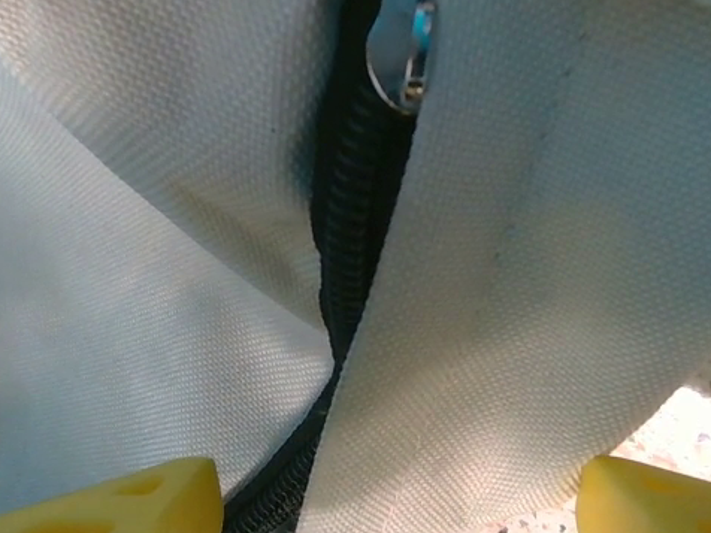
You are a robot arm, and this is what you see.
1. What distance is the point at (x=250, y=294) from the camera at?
~115 mm
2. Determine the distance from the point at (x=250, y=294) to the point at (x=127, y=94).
~46 mm
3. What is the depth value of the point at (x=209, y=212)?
~92 mm
